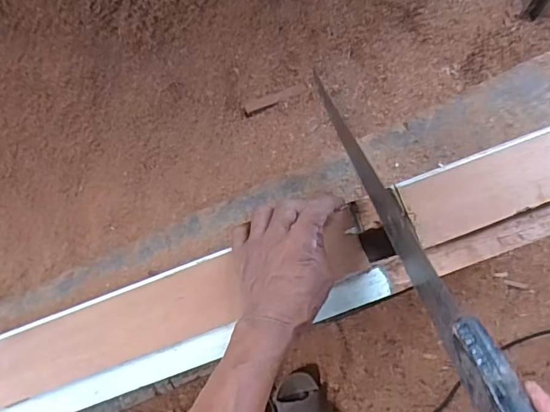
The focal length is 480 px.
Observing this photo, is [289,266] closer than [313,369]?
Yes

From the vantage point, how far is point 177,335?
0.506 meters

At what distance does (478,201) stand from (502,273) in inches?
25.72

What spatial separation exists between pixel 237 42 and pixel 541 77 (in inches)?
18.87

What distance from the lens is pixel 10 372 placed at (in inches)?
19.85

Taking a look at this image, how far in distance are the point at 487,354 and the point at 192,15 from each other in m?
0.692

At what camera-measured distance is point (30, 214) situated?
2.700 ft

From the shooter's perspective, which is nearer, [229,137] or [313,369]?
[229,137]

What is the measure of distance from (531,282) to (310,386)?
541 mm

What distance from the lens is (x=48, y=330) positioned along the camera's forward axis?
0.503 metres

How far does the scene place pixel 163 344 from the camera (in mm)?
506

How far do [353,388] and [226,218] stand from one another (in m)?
0.699

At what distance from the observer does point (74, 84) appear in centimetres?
77.3

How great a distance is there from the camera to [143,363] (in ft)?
1.647

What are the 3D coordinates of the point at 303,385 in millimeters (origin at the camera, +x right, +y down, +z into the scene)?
(65, 411, 1092)

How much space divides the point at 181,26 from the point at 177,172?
24.1 cm

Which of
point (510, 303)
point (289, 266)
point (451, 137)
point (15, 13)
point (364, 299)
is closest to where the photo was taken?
point (289, 266)

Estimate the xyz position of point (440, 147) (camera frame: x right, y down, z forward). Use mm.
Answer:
(188, -66, 541)

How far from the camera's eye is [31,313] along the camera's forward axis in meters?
0.579

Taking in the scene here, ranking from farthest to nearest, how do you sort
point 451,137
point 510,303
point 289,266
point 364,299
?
point 510,303, point 451,137, point 364,299, point 289,266

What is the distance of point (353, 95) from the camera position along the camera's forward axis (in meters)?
0.801

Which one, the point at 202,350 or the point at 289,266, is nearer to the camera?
the point at 289,266

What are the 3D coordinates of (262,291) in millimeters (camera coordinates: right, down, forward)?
(-11, 80, 445)
